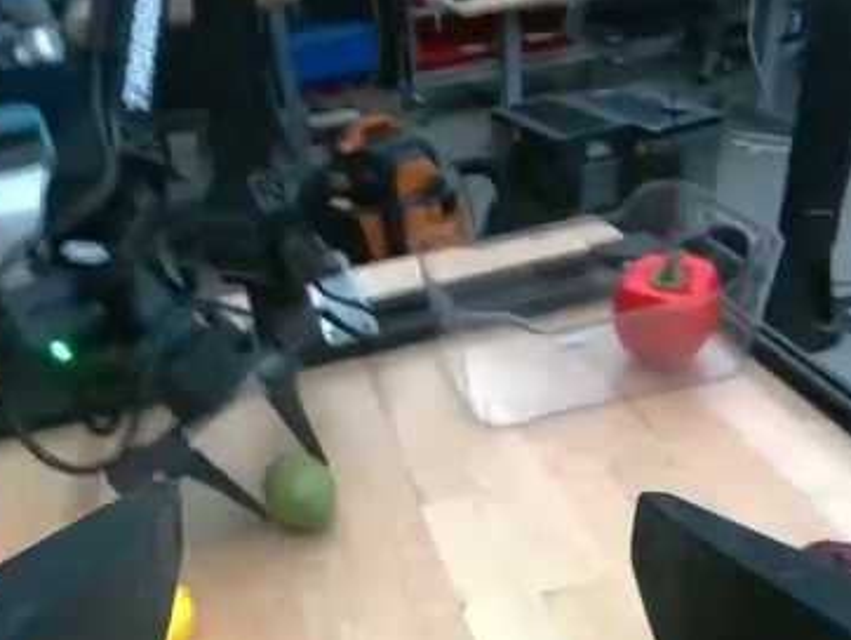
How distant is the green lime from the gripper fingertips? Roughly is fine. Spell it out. Sixteen inches
